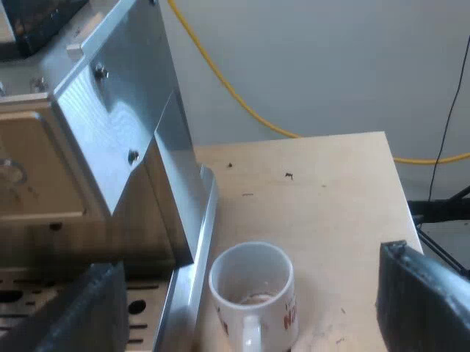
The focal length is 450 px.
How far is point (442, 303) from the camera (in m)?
0.082
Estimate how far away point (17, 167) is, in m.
0.285
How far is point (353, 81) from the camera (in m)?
1.043
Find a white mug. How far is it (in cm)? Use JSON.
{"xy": [277, 315], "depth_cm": 41.9}
